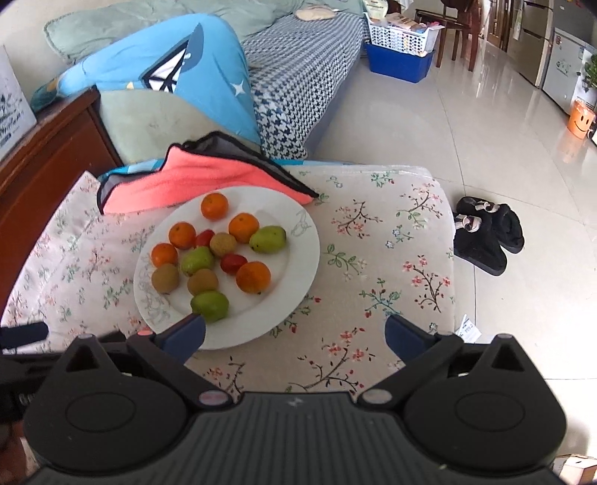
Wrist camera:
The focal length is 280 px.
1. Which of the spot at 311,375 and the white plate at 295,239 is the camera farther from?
white plate at 295,239
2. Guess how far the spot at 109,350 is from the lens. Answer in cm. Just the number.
7.3
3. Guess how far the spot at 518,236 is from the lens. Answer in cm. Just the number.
60.1
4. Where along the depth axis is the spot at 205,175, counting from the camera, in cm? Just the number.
35.5
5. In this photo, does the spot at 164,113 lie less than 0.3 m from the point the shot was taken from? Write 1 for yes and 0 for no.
0
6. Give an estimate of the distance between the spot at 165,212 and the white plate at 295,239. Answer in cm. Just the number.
20.1
